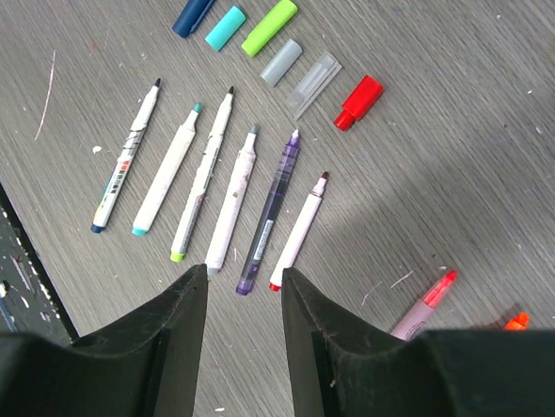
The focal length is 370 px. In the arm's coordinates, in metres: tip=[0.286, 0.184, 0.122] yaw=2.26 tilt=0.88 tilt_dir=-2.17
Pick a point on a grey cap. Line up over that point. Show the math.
Grey cap: at (286, 56)
Spot straight below the gripper: (296, 251)
Offset right in the image ≈ -0.005 m
Offset up in the image ≈ 0.126 m
Image right, in the arm's axes = (cos(yaw), sin(yaw)) = (cos(2.26), sin(2.26)) = (-0.636, 0.772)
Image up, in the arm's axes = (-sin(yaw), cos(yaw)) = (-0.772, -0.636)
Move = offset right × image right + offset up × image up = -0.005 × (-0.636, 0.772) + 0.126 × (-0.772, -0.636) = (-0.094, -0.084) m
Target = tip + move = (0.286, 0.184) + (-0.094, -0.084) = (0.192, 0.100) m
Length of the move = √((-0.094)² + (-0.084)²) = 0.126 m
Lined up already (within 0.02 m)? 0.126 ≥ 0.02, so no
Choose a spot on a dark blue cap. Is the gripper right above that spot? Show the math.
Dark blue cap: at (182, 27)
Spot straight below the gripper: (296, 251)
Offset right in the image ≈ -0.082 m
Offset up in the image ≈ 0.158 m
Image right, in the arm's axes = (cos(yaw), sin(yaw)) = (cos(2.26), sin(2.26)) = (-0.636, 0.772)
Image up, in the arm's axes = (-sin(yaw), cos(yaw)) = (-0.772, -0.636)
Move = offset right × image right + offset up × image up = -0.082 × (-0.636, 0.772) + 0.158 × (-0.772, -0.636) = (-0.070, -0.164) m
Target = tip + move = (0.286, 0.184) + (-0.070, -0.164) = (0.216, 0.020) m
Length of the move = √((-0.070)² + (-0.164)²) = 0.178 m
Lined up (within 0.02 m)? 0.178 ≥ 0.02, so no
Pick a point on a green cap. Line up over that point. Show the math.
Green cap: at (274, 27)
Spot straight below the gripper: (296, 251)
Offset right in the image ≈ -0.013 m
Offset up in the image ≈ 0.146 m
Image right, in the arm's axes = (cos(yaw), sin(yaw)) = (cos(2.26), sin(2.26)) = (-0.636, 0.772)
Image up, in the arm's axes = (-sin(yaw), cos(yaw)) = (-0.772, -0.636)
Move = offset right × image right + offset up × image up = -0.013 × (-0.636, 0.772) + 0.146 × (-0.772, -0.636) = (-0.104, -0.103) m
Target = tip + move = (0.286, 0.184) + (-0.104, -0.103) = (0.182, 0.081) m
Length of the move = √((-0.104)² + (-0.103)²) = 0.146 m
Lined up already (within 0.02 m)? 0.146 ≥ 0.02, so no
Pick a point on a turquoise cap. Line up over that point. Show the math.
Turquoise cap: at (233, 19)
Spot straight below the gripper: (296, 251)
Offset right in the image ≈ -0.041 m
Offset up in the image ≈ 0.157 m
Image right, in the arm's axes = (cos(yaw), sin(yaw)) = (cos(2.26), sin(2.26)) = (-0.636, 0.772)
Image up, in the arm's axes = (-sin(yaw), cos(yaw)) = (-0.772, -0.636)
Move = offset right × image right + offset up × image up = -0.041 × (-0.636, 0.772) + 0.157 × (-0.772, -0.636) = (-0.095, -0.132) m
Target = tip + move = (0.286, 0.184) + (-0.095, -0.132) = (0.191, 0.052) m
Length of the move = √((-0.095)² + (-0.132)²) = 0.163 m
Lined up already (within 0.02 m)? 0.163 ≥ 0.02, so no
